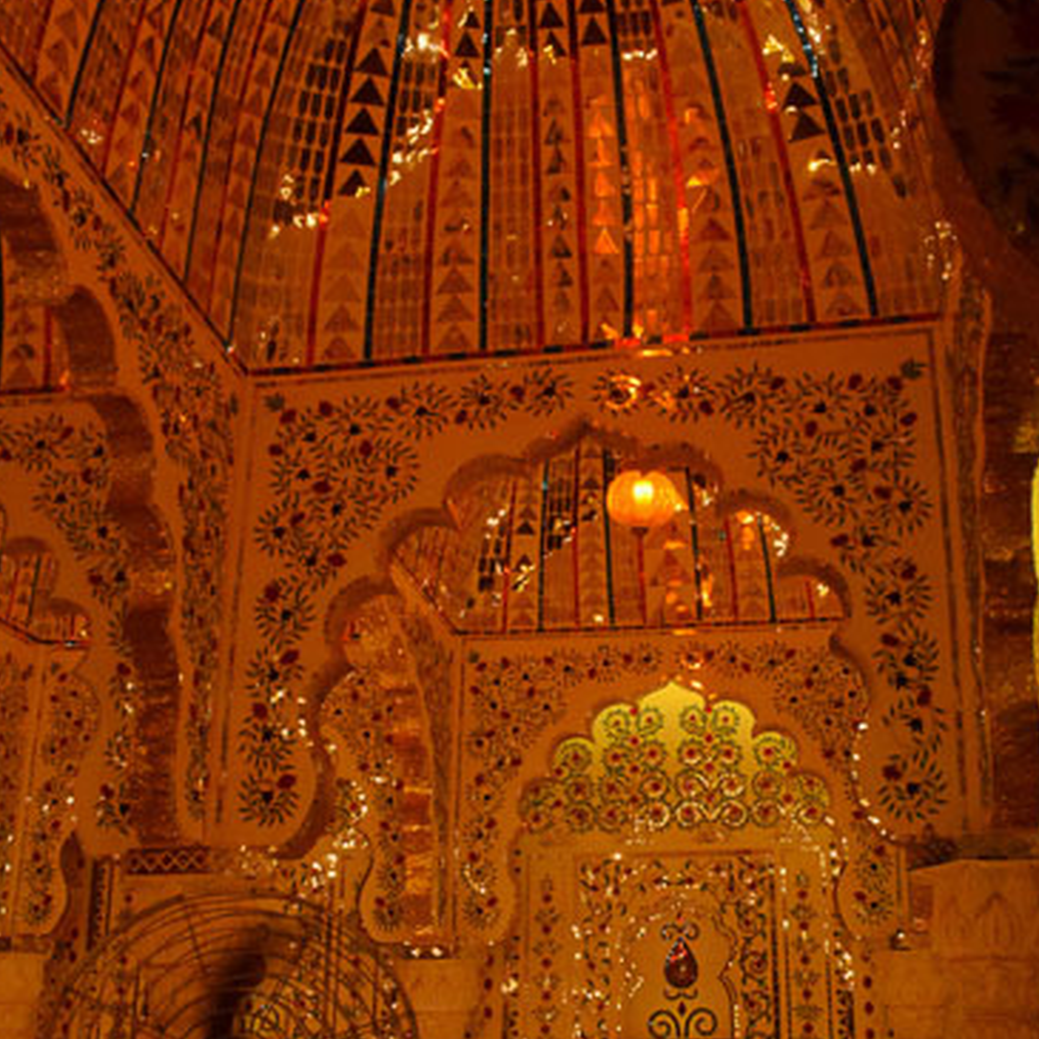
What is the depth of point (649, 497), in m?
6.422
